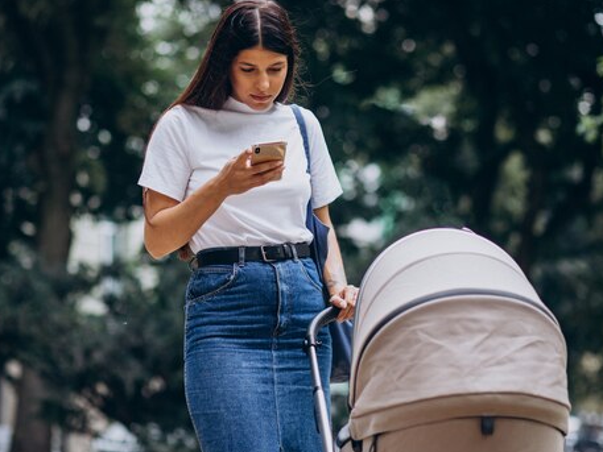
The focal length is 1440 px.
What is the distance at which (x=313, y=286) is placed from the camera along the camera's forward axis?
4.51 meters

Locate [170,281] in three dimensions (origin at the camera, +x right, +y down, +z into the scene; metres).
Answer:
(-1.59, 0.68, 17.50)

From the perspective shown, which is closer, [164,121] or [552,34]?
[164,121]

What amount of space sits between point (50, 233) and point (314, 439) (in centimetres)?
1650

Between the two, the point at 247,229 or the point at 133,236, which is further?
the point at 133,236

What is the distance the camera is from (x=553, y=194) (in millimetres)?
25010

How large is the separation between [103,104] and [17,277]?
6.14 metres

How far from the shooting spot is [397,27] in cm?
2182

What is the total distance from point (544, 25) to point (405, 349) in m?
17.1

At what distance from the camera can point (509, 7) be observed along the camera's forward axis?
20329 mm

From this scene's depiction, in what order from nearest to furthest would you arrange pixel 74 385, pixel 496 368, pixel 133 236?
pixel 496 368, pixel 74 385, pixel 133 236

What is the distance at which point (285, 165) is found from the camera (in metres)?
4.54

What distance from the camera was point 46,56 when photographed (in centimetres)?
2040

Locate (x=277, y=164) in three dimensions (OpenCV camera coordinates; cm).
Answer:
(-7, -17, 399)

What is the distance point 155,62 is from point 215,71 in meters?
20.4

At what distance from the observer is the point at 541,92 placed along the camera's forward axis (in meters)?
21.4

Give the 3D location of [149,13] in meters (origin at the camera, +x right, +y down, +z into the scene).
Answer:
(-2.58, -3.61, 24.36)

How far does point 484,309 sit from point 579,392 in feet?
100

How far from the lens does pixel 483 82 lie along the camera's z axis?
22.3 metres

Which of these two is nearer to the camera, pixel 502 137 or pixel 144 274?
pixel 144 274

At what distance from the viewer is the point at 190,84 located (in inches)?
177

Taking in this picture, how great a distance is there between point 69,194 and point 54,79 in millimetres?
1656

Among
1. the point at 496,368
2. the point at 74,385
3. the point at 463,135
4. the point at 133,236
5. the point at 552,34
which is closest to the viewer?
the point at 496,368
